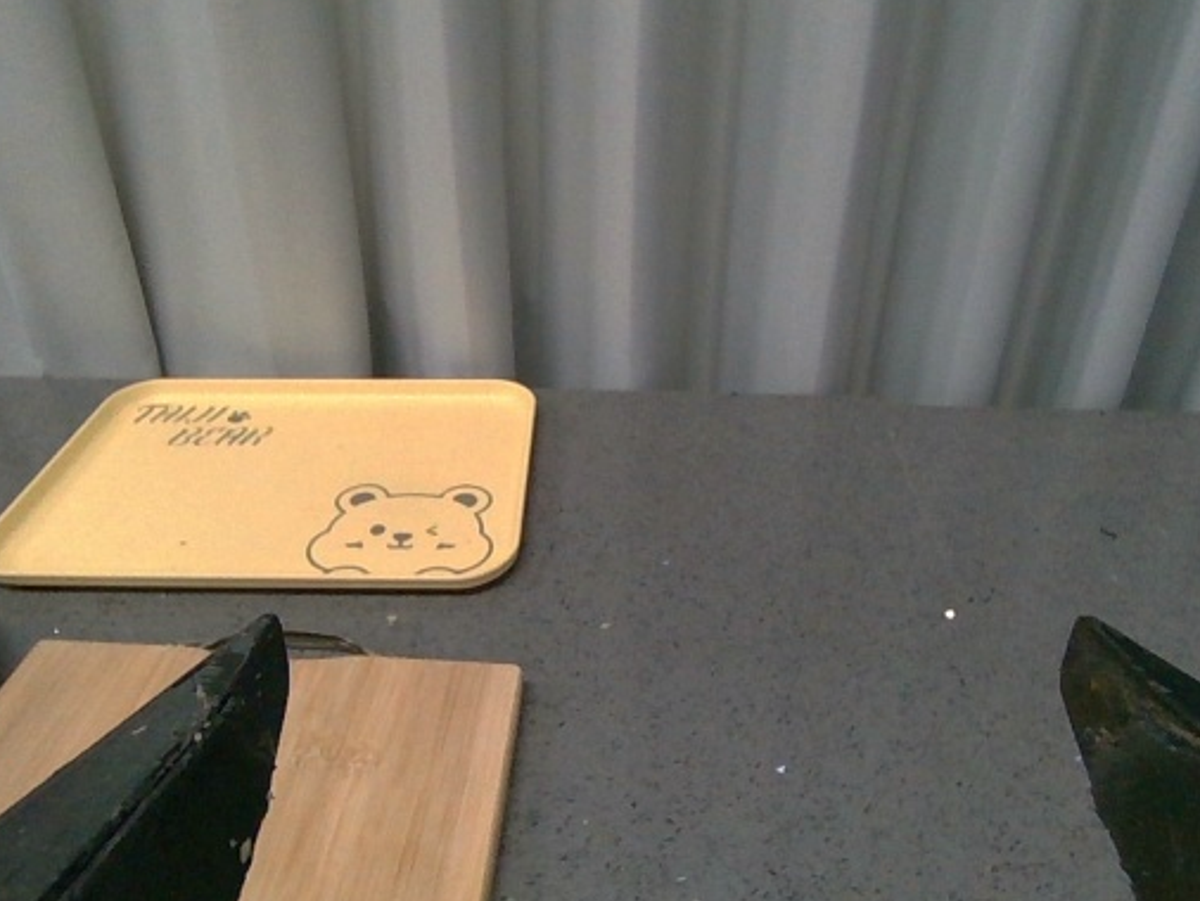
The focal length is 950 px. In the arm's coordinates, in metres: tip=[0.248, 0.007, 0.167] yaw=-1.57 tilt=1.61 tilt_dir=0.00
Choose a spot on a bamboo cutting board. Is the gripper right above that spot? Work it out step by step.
Bamboo cutting board: at (368, 880)
Where the gripper would land: below the image
Error right in the image ≈ -0.094 m
Error up in the image ≈ 0.154 m
Image right, in the arm's axes = (cos(yaw), sin(yaw)) = (cos(-1.57), sin(-1.57)) = (0.001, -1.000)
Image up, in the arm's axes = (-sin(yaw), cos(yaw)) = (1.000, 0.001)
Move = error right · image right + error up · image up = -0.094 · (0.001, -1.000) + 0.154 · (1.000, 0.001) = (0.154, 0.094) m
New position = tip + move = (0.248, 0.007) + (0.154, 0.094) = (0.402, 0.101) m
Length of the move = √(0.154² + 0.094²) = 0.180 m
Lined up (within 0.02 m)? 0.180 ≥ 0.02, so no
